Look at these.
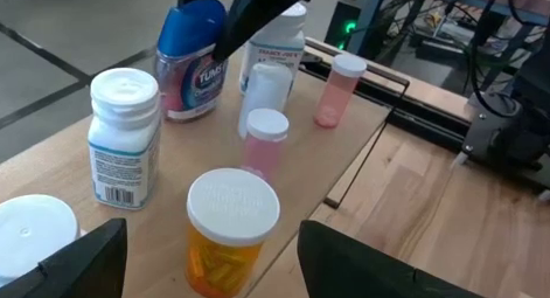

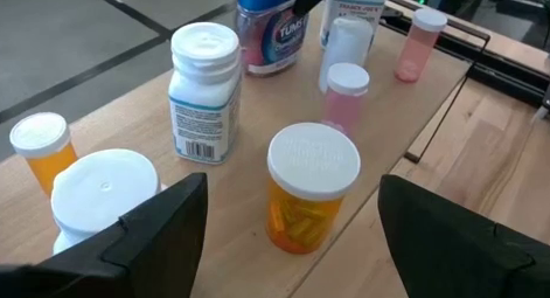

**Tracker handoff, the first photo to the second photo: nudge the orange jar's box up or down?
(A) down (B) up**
(B) up

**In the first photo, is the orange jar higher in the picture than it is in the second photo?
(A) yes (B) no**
(B) no

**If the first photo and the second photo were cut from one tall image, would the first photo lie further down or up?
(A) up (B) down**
(A) up

